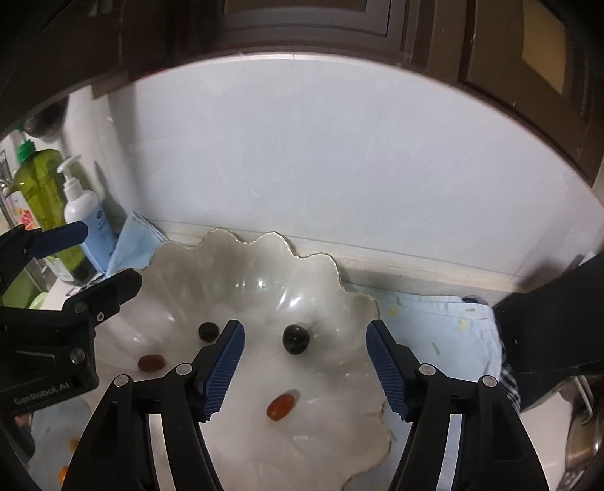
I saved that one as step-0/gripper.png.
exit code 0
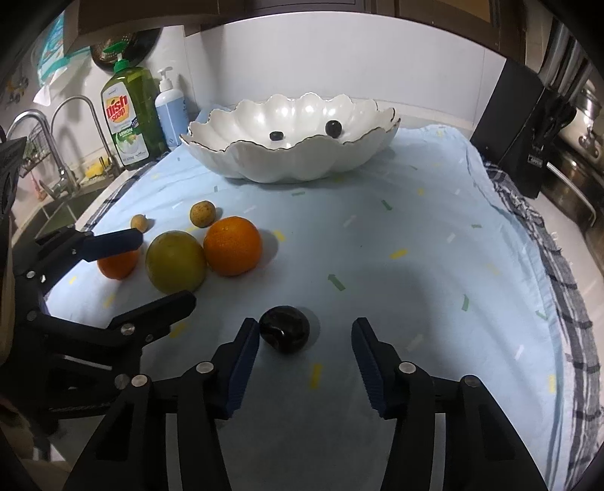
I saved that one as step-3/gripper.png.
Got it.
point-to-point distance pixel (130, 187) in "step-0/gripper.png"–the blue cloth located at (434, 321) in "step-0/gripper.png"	41.9 centimeters
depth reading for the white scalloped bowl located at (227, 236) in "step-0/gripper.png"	24.4 centimeters
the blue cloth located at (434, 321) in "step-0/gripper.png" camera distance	24.3 centimeters
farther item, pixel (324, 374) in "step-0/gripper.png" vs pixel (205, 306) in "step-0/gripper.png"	pixel (205, 306) in "step-0/gripper.png"
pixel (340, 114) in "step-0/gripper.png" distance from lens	15.7 centimeters
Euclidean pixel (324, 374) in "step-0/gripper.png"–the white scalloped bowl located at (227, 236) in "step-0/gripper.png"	17.3 centimeters
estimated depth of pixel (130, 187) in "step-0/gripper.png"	23.0 centimeters
